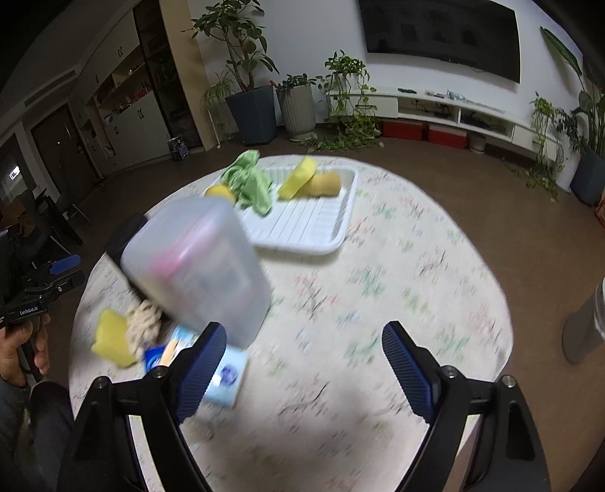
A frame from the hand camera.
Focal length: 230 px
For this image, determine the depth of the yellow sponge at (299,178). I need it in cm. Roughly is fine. Roughly 33cm
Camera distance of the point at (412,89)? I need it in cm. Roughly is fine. Roughly 130cm
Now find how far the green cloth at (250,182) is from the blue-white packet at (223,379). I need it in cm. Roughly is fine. Roughly 29cm
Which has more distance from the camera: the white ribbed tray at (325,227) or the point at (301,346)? The white ribbed tray at (325,227)
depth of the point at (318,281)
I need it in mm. Roughly 254mm
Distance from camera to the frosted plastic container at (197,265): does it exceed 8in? No
